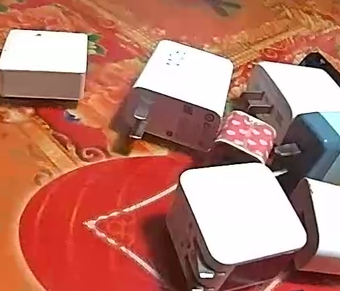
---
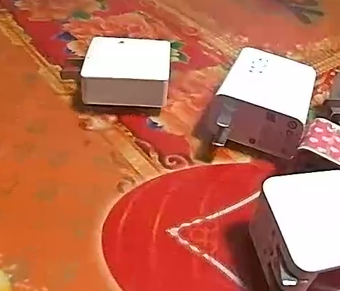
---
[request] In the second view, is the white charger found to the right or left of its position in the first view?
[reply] right
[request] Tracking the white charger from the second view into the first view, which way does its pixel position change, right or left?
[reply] left
